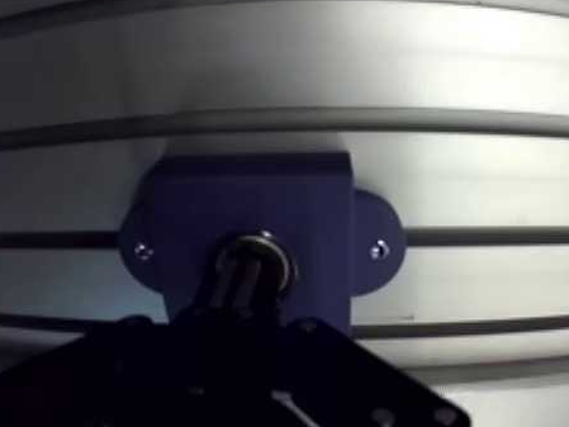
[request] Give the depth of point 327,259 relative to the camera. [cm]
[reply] 17.5 cm
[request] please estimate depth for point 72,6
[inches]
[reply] 6.6 in
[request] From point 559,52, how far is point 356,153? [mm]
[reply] 90 mm
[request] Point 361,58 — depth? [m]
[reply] 0.168 m
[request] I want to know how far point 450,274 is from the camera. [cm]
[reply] 20.2 cm
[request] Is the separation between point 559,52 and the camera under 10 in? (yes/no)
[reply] yes
